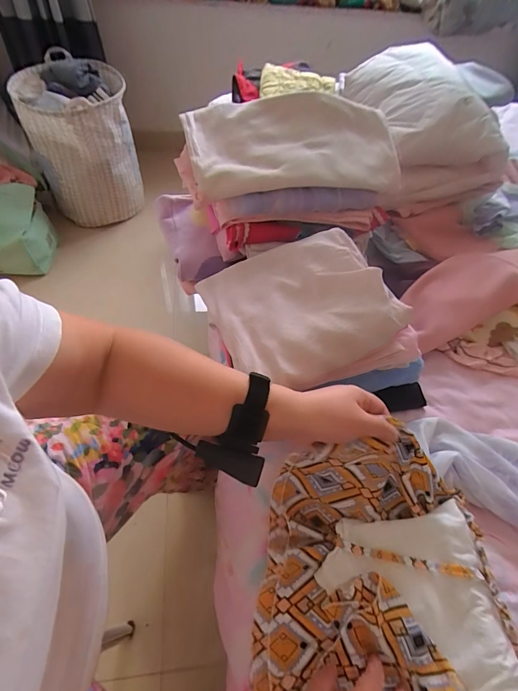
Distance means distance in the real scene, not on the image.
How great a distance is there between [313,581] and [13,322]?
0.42 meters

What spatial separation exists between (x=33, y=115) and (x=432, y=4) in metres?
1.51

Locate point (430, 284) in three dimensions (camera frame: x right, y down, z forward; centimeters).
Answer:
(33.1, -11.7, 69.9)

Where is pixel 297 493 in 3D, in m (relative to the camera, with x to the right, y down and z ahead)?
(0.050, 0.191, 0.470)

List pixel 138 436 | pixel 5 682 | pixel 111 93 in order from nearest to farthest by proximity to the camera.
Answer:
pixel 5 682
pixel 138 436
pixel 111 93

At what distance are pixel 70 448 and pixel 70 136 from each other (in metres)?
1.23

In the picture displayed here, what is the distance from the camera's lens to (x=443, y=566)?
16.75 inches

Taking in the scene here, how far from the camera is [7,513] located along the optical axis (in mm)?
192

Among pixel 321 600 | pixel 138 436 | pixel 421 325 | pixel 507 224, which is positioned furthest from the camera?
pixel 507 224

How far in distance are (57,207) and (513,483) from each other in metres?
1.80

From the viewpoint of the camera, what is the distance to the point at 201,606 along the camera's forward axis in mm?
856

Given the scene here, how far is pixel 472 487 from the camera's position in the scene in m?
0.50

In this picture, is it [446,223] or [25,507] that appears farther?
[446,223]

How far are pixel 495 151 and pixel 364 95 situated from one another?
0.32 metres

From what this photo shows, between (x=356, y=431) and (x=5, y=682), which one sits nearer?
(x=5, y=682)

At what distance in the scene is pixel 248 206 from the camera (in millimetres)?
578

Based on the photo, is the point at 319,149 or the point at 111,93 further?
the point at 111,93

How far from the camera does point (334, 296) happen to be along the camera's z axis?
1.617ft

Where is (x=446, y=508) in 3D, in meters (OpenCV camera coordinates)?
(0.239, 0.207, 0.462)

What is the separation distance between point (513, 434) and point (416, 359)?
217mm

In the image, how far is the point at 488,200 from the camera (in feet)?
2.83

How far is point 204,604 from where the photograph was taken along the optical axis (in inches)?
33.76

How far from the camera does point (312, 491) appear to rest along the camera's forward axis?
1.498 ft
